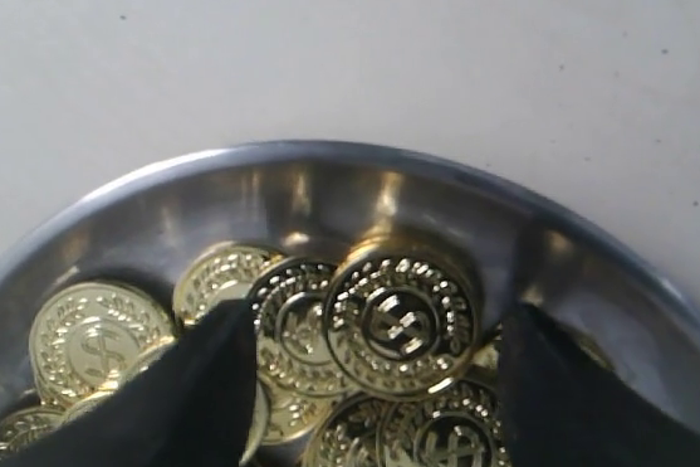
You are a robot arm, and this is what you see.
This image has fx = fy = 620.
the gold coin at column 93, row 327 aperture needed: 2.3 cm
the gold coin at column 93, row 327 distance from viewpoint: 14.0 cm
